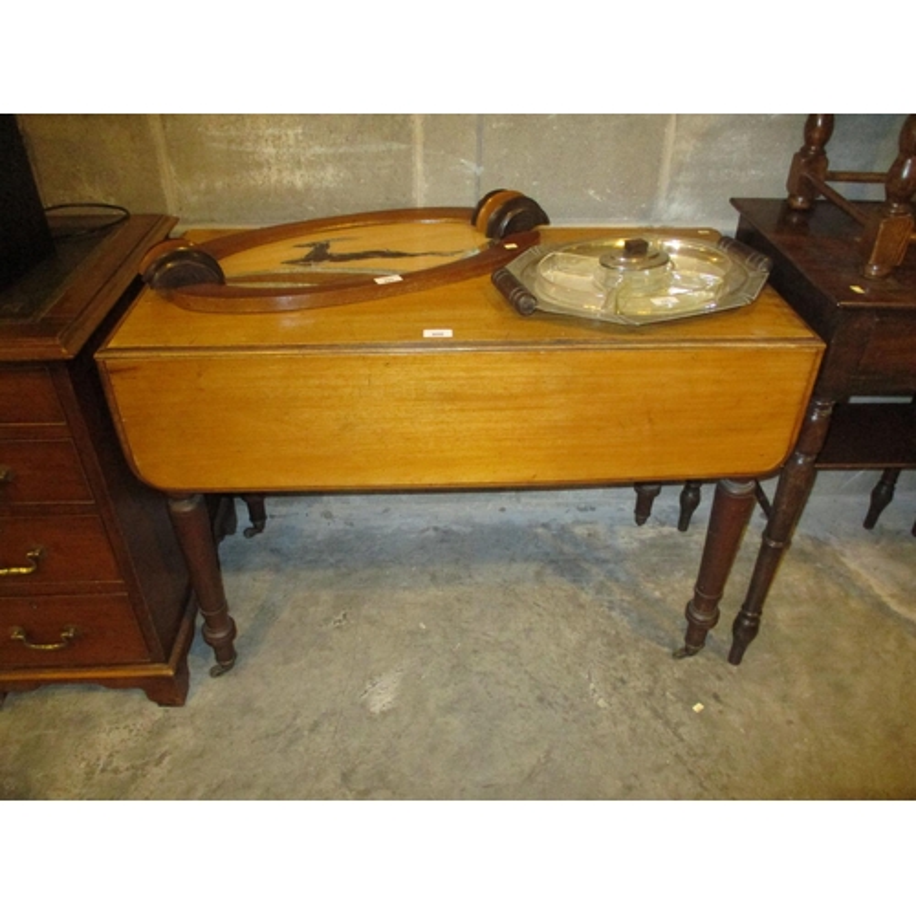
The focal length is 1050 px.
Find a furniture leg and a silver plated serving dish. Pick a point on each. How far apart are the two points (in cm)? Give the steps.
Furniture leg: pixel (781, 523), depth ≈ 160.0 cm
Silver plated serving dish: pixel (636, 277), depth ≈ 147.5 cm
Offset across the image ≈ 42.9 cm
Depth offset = 160.0 - 147.5 = 12.5 cm
Total distance = sqrt(offset across the image^2 + depth offset^2) = sqrt(42.9^2 + 12.5^2) = 44.7 cm
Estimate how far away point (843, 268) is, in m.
1.47
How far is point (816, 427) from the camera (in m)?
1.48
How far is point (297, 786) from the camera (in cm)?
156.0
